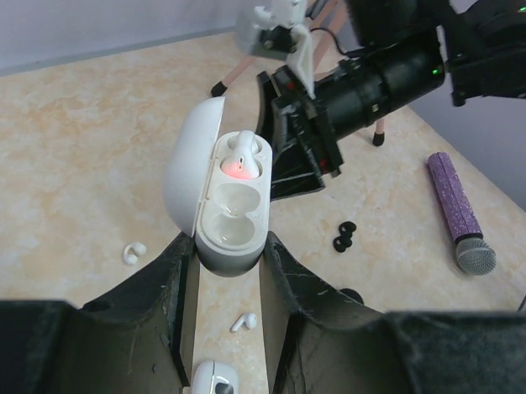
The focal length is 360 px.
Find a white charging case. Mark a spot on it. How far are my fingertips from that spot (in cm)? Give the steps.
Where the fingertips would meet: at (227, 239), depth ≈ 14.9 cm
White charging case: at (215, 202), depth ≈ 12.2 cm
Forward = object depth - fingertip depth = 12.2 - 14.9 = -2.7 cm
Right of the fingertips ≈ -0.4 cm
Down from the fingertips ≈ -1.6 cm
Straight-line distance = √(forward² + right² + down²) = √((-2.7)² + (-0.4)² + (-1.6)²) = 3.2 cm
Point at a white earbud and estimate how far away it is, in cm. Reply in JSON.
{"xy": [240, 167], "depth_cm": 13.3}
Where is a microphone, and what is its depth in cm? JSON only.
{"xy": [475, 253], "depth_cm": 54.1}
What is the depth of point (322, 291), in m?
0.08
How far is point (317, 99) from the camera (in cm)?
28.5
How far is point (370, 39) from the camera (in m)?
0.28
